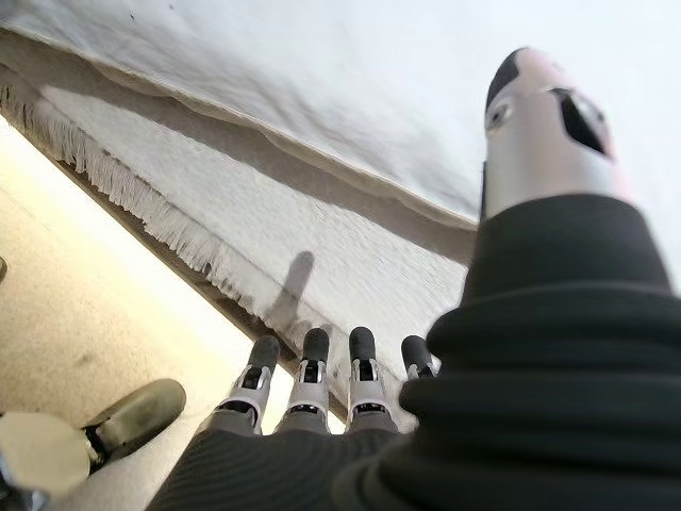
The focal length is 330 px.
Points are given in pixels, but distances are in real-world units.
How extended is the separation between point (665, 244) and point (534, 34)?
0.554 ft

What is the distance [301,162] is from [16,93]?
30.0 centimetres

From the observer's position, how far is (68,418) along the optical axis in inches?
15.14

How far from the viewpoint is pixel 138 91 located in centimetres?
26.9

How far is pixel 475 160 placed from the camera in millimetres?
214

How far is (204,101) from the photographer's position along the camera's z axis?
0.250 metres

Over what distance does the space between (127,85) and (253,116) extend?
0.377ft

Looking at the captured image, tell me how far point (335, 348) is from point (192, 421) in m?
0.255

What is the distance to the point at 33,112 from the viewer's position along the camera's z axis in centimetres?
32.1

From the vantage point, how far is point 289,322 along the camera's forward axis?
303 mm

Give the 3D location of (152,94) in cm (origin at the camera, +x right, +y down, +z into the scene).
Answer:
(-15.0, -13.2, 26.6)

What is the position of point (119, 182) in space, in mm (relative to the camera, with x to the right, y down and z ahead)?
(-207, -72, 311)

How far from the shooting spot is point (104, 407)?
15.71 inches

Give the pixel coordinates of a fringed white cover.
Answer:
[267, 223]

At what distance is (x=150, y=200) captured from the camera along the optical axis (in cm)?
30.2
